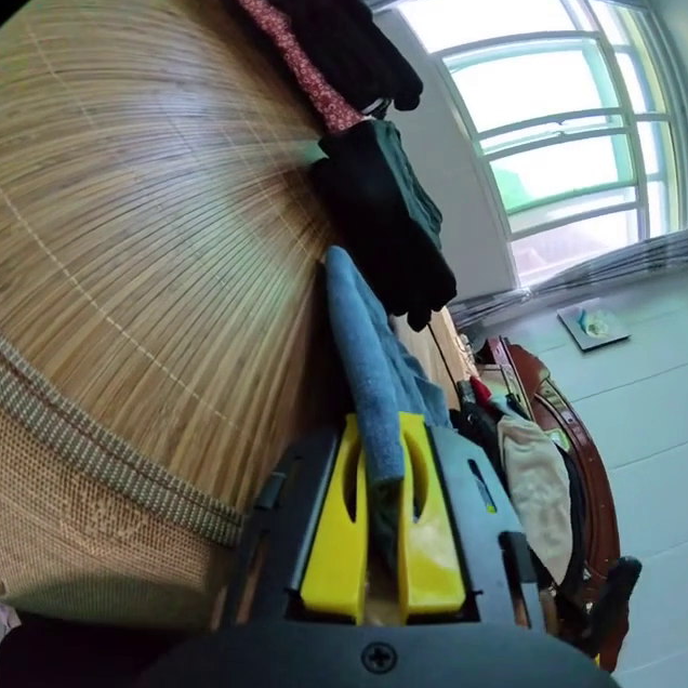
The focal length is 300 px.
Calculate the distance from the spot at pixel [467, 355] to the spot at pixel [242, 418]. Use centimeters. Just about 260.8 cm.
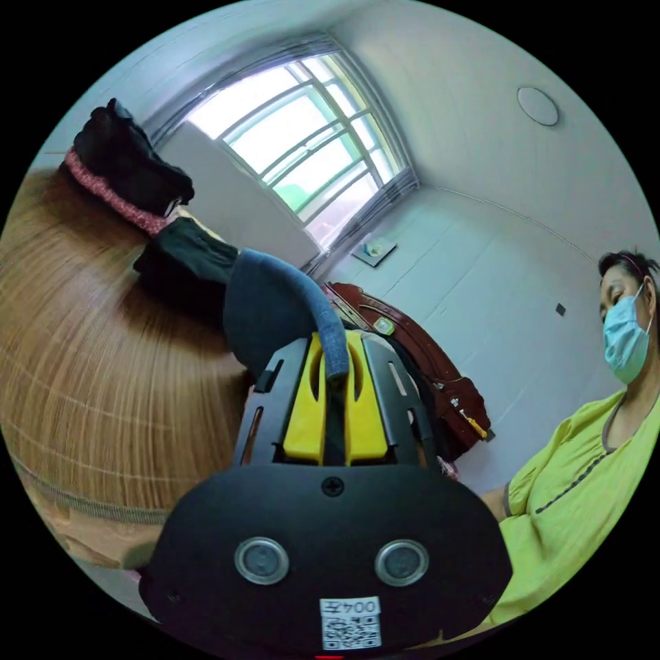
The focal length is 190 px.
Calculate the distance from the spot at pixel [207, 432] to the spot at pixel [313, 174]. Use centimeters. Just about 351.6 cm.
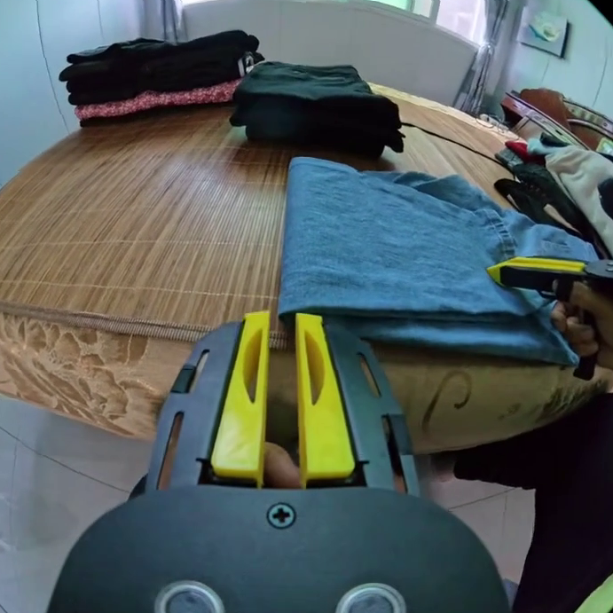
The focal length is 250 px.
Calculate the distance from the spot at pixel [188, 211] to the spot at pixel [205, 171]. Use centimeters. Just about 14.2 cm.
